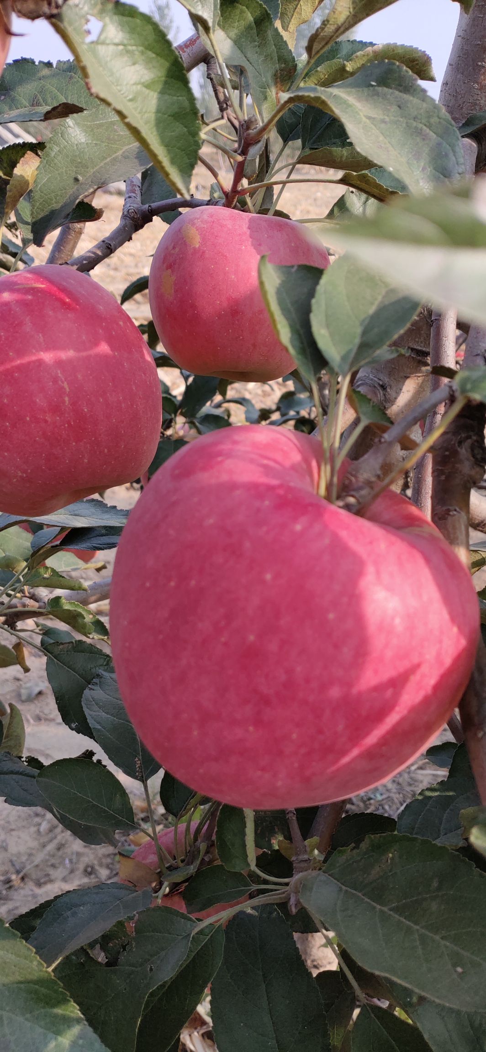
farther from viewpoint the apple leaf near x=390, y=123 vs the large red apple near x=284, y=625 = apple leaf
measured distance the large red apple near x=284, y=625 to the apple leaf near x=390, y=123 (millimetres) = 155
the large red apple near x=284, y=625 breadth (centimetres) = 9
